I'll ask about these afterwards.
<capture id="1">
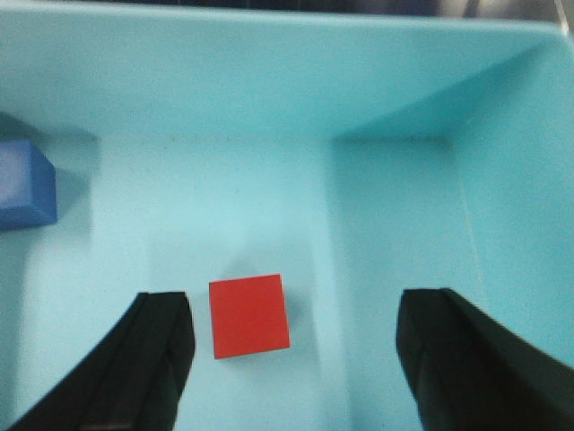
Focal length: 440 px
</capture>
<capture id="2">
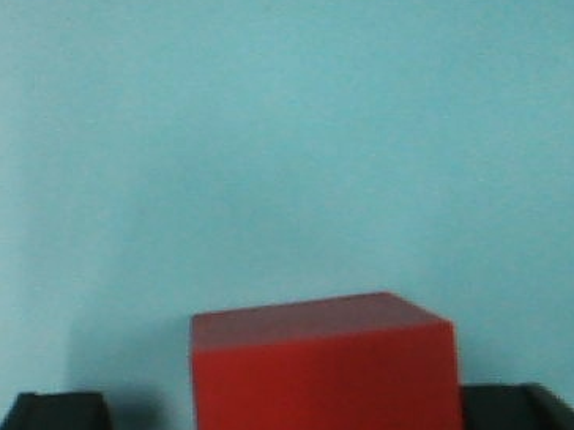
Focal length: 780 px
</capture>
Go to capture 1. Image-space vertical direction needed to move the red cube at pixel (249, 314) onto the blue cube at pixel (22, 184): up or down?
up
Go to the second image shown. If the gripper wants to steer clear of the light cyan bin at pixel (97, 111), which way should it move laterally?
right
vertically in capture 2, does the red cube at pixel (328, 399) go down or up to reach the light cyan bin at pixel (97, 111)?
up
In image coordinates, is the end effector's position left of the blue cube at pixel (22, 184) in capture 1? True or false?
false
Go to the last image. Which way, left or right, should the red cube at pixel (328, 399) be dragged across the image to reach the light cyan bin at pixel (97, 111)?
left
